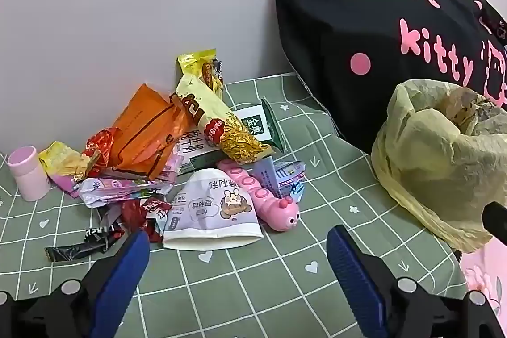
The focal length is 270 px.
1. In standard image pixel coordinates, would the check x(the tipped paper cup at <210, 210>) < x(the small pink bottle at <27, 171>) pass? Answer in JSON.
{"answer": "no"}
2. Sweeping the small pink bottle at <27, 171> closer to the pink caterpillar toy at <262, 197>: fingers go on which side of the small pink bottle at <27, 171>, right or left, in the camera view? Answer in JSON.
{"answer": "left"}
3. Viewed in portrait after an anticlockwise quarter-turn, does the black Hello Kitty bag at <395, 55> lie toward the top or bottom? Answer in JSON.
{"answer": "top"}
